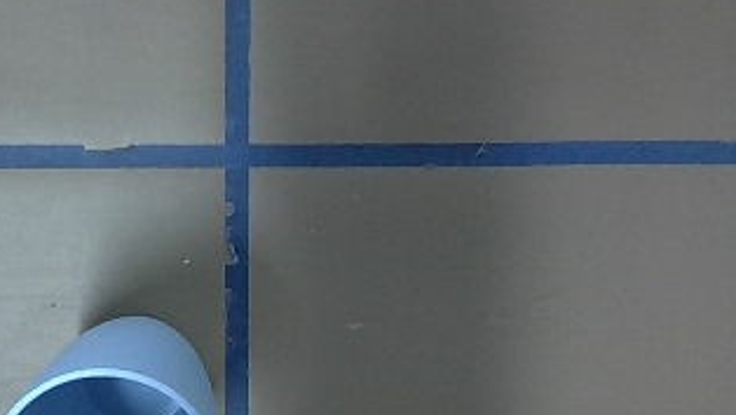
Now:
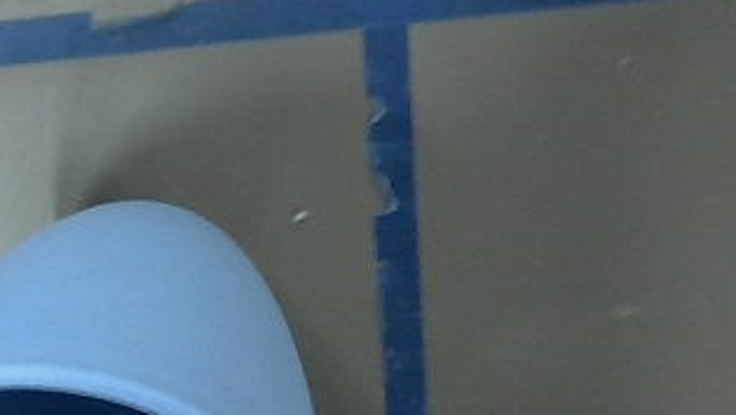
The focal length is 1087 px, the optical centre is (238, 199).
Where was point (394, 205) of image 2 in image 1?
[236, 260]
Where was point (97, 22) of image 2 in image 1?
[87, 150]
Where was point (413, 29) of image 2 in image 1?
[250, 170]
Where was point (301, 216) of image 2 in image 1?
[186, 262]
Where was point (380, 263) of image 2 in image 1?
[225, 290]
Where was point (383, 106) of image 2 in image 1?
[233, 208]
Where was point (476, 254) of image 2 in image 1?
[276, 289]
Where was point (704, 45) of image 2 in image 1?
[395, 192]
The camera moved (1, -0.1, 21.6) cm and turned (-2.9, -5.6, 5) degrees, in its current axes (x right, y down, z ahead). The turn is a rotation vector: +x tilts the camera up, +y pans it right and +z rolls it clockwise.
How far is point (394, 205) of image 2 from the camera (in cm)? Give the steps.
Same point in image 1: (236, 260)
Lens distortion: small
Corrected for the turn = (236, 260) rotated by (2.9, 5.6, -5) degrees = (345, 200)
Shift in x = 345 - 394 = -49 px
Pixels from centre = 345 - 238 = 107 px
Depth = (focal length × move right - pixels from centre × move ahead) / shift = (1087 × 1 - 107 × 21.6) / (-49) = (1087 - 2311.2) / (-49) = -1224.2 / (-49) = 25.0 cm
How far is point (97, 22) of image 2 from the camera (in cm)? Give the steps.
Same point in image 1: (87, 150)
Lens distortion: small
Corrected for the turn = (87, 150) rotated by (2.9, 5.6, -5) degrees = (188, 104)
Shift in x = 188 - 97 = 91 px
Pixels from centre = 188 - 238 = -50 px
Depth = (focal length × move right - pixels from centre × move ahead) / shift = (1087 × 1 - (-50) × 21.6) / 91 = (1087 - (-1080)) / 91 = 2167 / 91 = 23.8 cm
